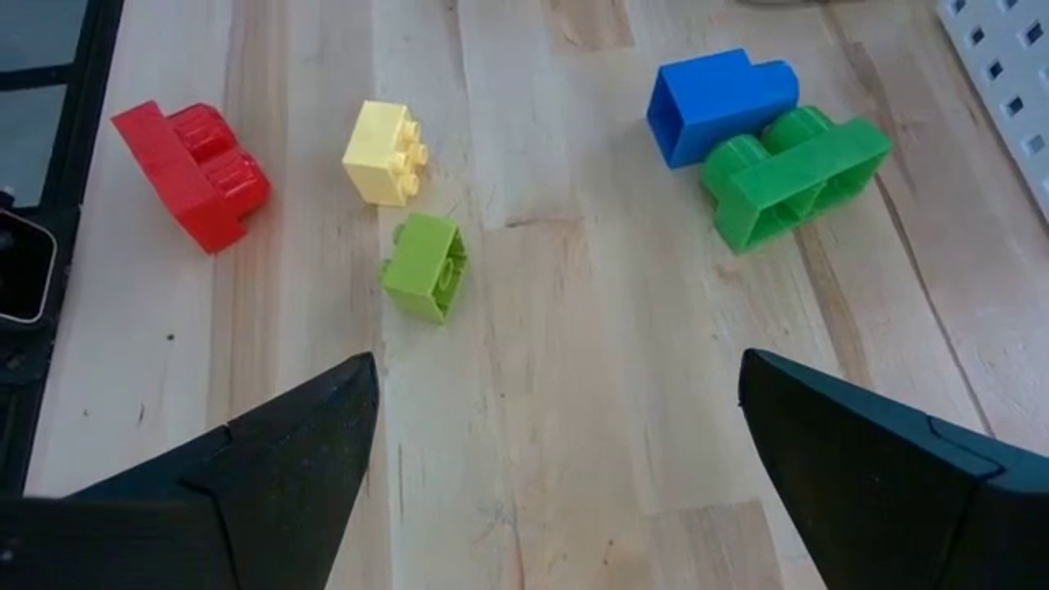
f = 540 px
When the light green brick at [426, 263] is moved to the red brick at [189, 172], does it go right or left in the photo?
Left
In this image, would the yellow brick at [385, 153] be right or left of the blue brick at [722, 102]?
Left
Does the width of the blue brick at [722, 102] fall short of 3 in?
Yes
